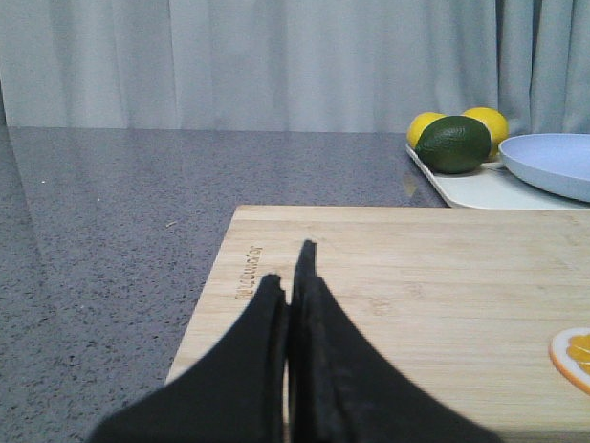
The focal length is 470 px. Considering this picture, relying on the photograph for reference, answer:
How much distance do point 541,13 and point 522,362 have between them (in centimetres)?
66.0

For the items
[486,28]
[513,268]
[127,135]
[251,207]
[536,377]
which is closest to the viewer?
[536,377]

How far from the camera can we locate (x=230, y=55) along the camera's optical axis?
727 millimetres

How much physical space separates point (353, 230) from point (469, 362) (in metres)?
0.15

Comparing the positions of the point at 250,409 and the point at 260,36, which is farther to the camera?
the point at 260,36

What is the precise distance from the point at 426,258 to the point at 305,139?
444mm

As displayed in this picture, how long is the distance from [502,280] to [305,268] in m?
0.21

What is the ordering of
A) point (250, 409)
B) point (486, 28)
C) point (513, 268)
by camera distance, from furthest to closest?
point (486, 28) > point (513, 268) > point (250, 409)

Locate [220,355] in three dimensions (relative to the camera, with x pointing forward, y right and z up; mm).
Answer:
(80, -12, -22)

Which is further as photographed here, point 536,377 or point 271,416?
point 536,377

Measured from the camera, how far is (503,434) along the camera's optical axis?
0.650ft

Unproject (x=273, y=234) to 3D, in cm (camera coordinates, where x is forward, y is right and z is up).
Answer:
(35.7, -1.6, -1.0)

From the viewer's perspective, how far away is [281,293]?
0.11 m

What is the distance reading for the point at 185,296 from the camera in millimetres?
309

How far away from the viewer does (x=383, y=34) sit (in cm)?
70.9

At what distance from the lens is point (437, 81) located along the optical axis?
74.2 cm

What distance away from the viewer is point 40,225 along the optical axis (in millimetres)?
415

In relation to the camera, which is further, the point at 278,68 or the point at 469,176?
the point at 278,68

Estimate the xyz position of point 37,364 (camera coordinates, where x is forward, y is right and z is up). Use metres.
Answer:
(0.249, -0.133, -0.074)

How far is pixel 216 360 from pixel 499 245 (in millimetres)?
309

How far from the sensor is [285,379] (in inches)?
4.38

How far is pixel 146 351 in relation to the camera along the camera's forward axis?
10.14 inches

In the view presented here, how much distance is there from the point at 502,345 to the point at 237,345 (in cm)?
19.5
